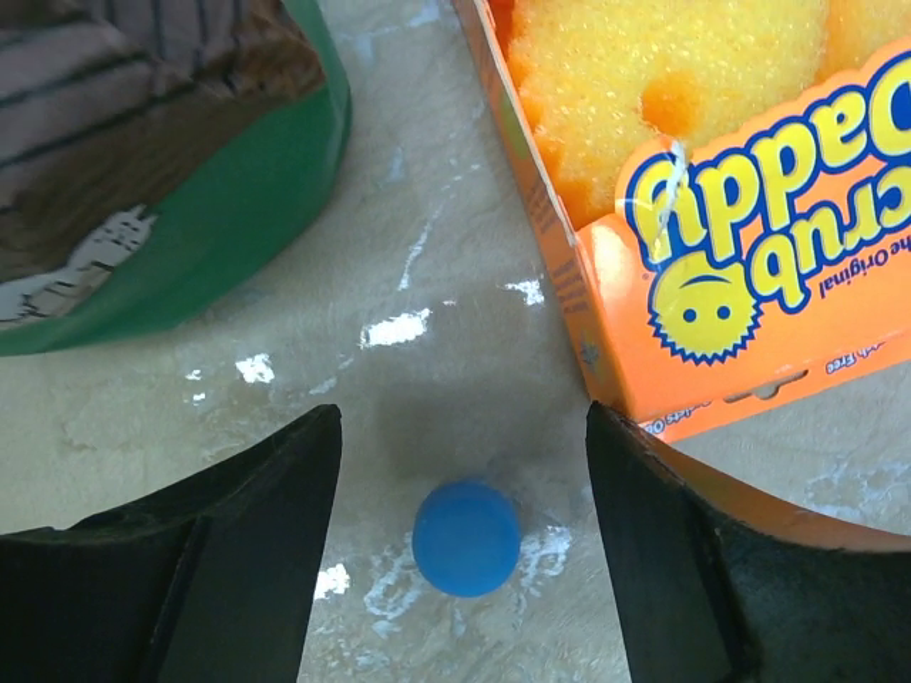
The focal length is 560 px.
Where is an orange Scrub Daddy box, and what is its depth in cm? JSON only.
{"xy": [732, 273], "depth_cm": 12.7}
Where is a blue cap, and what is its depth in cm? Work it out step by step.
Pixel: (466, 539)
Opposite edges: (466, 481), (466, 596)
Span in the image = 596 - 481 = 115 px
Physical span: about 3.3 cm
Depth = focal length * physical span / span in the image = 560 * 3.3 / 115 = 16.1 cm
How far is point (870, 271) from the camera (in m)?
0.128
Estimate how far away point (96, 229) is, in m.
0.078
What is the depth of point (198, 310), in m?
0.157
